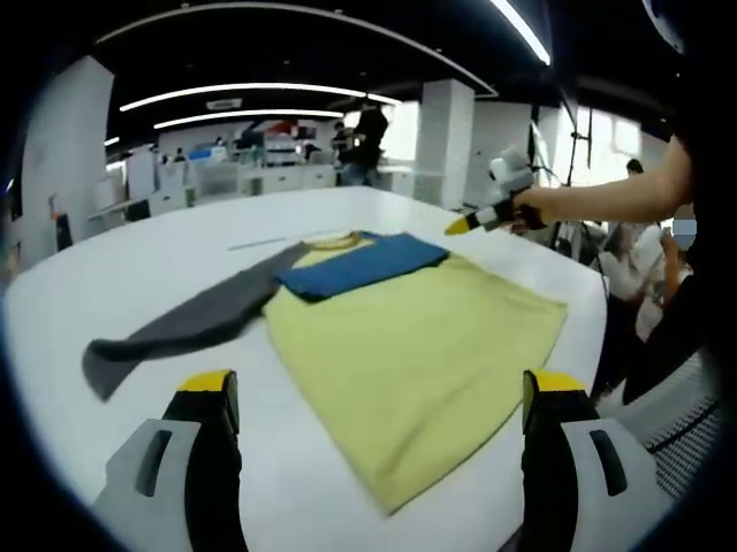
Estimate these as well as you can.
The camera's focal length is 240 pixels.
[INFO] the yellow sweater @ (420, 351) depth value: 0.23 m.
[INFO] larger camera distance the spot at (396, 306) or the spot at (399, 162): The spot at (399, 162).
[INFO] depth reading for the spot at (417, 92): 4.38 m.
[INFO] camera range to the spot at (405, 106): 4.77 m.
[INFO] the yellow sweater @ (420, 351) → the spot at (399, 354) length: 0.02 m.
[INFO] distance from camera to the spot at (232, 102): 4.30 m.
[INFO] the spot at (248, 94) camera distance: 4.19 m.
